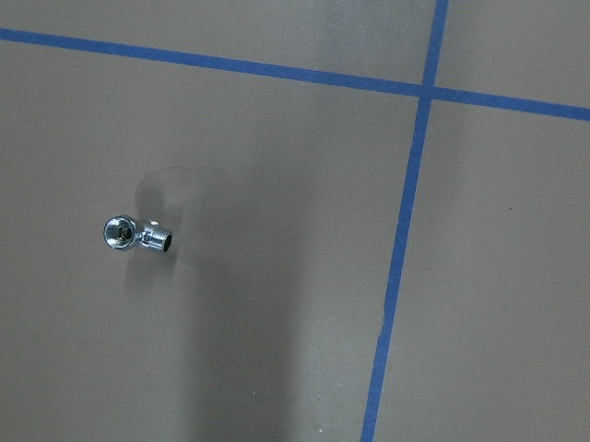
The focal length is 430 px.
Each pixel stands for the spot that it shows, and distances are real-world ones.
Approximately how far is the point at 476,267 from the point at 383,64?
0.183m

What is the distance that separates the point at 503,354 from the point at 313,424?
0.546 feet

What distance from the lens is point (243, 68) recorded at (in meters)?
0.360

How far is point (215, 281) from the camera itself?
1.191 feet

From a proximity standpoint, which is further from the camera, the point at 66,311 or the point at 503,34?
the point at 66,311

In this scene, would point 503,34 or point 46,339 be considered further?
point 46,339

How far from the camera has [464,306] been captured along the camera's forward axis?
0.348 meters

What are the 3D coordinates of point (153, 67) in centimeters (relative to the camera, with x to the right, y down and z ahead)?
(-12.2, -13.1, 36.6)

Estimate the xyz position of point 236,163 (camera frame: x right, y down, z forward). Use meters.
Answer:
(-0.050, -0.048, 0.361)

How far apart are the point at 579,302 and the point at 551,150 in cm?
12.5

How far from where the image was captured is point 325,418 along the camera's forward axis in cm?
35.6

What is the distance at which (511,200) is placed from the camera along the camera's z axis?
1.131 ft

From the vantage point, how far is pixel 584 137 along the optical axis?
340mm

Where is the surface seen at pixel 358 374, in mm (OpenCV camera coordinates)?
(52, 129, 354)

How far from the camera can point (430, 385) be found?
350 millimetres

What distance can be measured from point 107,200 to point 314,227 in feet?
0.596

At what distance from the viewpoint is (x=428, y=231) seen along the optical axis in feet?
1.147

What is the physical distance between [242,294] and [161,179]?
121 millimetres

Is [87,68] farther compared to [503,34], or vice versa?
[87,68]

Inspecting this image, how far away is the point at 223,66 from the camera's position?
0.361 meters

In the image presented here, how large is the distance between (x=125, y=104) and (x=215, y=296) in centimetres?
18.3
